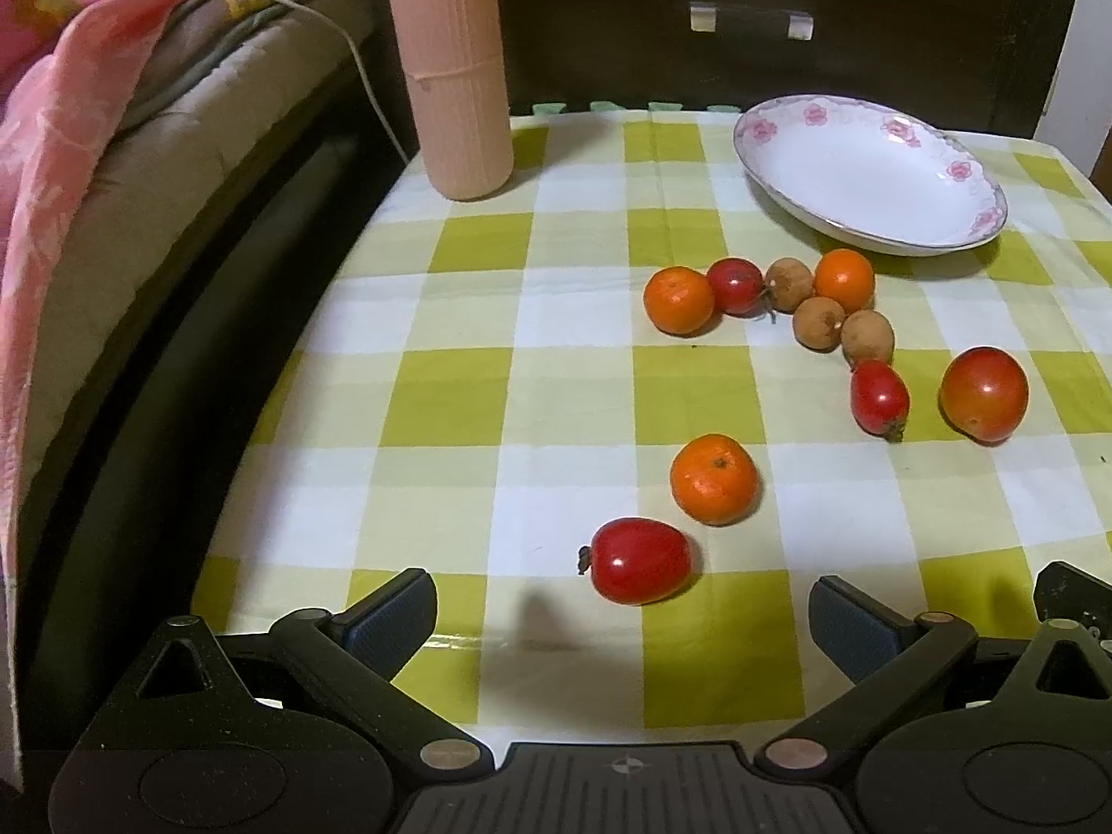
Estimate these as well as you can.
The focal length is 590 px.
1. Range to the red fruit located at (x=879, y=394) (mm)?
230 mm
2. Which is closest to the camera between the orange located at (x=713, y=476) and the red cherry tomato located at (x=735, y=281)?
the orange
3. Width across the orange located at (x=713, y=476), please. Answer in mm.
33 mm
